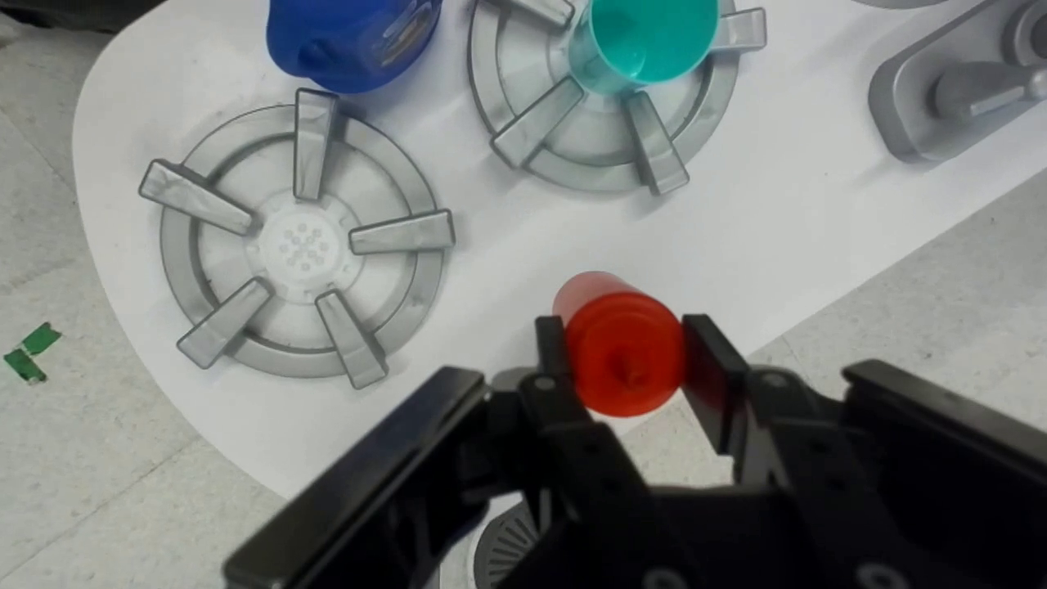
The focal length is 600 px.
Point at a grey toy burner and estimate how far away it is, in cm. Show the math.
Pixel: (307, 231)
Edge pixels: (168, 278), (446, 210)
Span in the image = √((446 - 168)² + (278 - 210)²) = 286 px
Actual span ≈ 13.7 cm
Distance = focal length · actual span / span in the image = 600 · 13.7 / 286 = 28.7 cm
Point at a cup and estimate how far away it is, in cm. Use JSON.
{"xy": [641, 39], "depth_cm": 26.2}
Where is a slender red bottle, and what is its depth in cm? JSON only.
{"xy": [623, 328], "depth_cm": 16.4}
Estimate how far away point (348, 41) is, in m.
0.207
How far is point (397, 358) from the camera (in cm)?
31.1
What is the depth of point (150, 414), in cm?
74.7
